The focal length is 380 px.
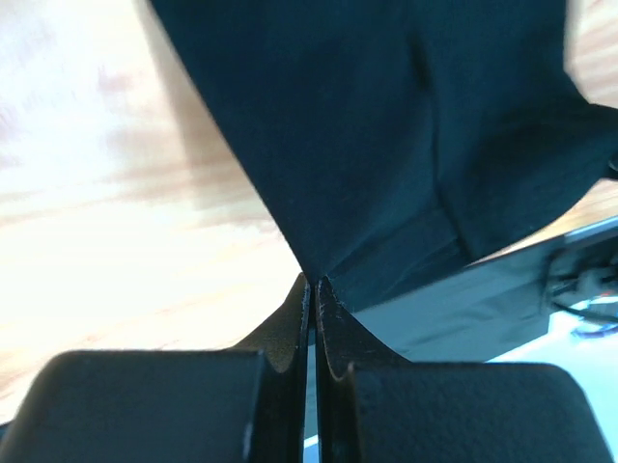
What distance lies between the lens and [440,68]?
0.716 ft

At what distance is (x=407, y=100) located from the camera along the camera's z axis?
219 millimetres

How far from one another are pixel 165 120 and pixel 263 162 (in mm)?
53

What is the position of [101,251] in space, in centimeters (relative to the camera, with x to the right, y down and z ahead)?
(-11.5, 0.9, 20.1)

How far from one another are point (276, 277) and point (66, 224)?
0.121 m

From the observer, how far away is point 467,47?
0.222 meters

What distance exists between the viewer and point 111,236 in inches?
7.87

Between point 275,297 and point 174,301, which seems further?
point 275,297

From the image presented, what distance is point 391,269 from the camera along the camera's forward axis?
0.271m

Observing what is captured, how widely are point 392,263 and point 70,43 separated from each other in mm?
220

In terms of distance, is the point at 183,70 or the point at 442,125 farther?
the point at 442,125

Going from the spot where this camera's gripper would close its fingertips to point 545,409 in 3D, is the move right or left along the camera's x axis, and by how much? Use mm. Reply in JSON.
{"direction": "right", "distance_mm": 20}

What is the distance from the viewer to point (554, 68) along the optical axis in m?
0.251

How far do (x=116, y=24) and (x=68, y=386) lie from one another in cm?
18.2

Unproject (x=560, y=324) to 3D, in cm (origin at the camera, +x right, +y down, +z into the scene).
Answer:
(25.8, 9.5, 39.2)

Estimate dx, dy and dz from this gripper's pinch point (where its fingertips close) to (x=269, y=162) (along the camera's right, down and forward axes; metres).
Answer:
(-0.024, -0.060, 0.058)

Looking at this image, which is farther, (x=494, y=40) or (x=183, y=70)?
(x=494, y=40)

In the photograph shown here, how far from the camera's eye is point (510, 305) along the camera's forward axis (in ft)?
1.142

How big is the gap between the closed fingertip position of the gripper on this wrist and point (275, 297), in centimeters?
11.1

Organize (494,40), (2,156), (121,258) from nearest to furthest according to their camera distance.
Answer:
(2,156)
(121,258)
(494,40)

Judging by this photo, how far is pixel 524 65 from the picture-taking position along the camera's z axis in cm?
24.4

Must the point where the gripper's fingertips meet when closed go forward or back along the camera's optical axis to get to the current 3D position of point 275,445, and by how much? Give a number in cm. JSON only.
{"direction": "back", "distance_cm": 10.1}

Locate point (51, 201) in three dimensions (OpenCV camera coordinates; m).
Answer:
(-0.130, -0.016, 0.183)

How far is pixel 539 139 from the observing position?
0.237 meters

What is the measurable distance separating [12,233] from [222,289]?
0.365 feet

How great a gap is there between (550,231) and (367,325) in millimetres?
186

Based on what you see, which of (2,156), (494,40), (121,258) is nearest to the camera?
(2,156)
